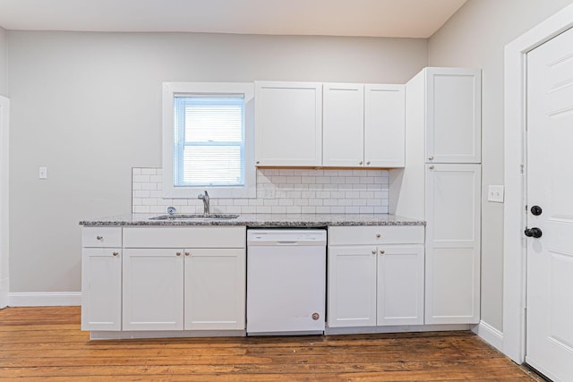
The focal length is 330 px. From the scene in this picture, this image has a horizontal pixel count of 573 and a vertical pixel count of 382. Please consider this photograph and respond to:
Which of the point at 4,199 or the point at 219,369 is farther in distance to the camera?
the point at 4,199

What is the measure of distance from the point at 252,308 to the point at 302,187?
4.03 feet

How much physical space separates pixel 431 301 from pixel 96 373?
2.35 metres

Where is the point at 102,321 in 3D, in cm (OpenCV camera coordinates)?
(-135, 96, 242)

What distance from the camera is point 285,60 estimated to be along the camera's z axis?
3158 mm

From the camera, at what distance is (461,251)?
2.50 m

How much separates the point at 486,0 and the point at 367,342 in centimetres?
265

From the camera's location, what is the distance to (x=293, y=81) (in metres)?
2.99

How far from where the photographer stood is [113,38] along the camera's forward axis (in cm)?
311

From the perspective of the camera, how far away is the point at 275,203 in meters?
3.18

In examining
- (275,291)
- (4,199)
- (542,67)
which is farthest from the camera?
(4,199)

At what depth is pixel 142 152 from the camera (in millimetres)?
3139

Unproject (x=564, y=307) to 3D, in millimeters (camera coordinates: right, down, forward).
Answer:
(1520, 637, 1807)

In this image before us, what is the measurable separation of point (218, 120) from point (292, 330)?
198cm

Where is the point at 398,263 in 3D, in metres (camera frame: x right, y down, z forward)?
(0.85, 0.55, 2.51)

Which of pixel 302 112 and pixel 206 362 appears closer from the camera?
pixel 206 362

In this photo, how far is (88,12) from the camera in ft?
9.12

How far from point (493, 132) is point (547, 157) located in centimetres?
49

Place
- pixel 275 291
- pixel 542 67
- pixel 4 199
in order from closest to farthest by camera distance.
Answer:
pixel 542 67 → pixel 275 291 → pixel 4 199

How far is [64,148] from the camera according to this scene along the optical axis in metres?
3.12

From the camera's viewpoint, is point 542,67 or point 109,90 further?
point 109,90

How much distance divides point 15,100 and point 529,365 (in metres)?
4.61

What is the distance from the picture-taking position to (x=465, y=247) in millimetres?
2498
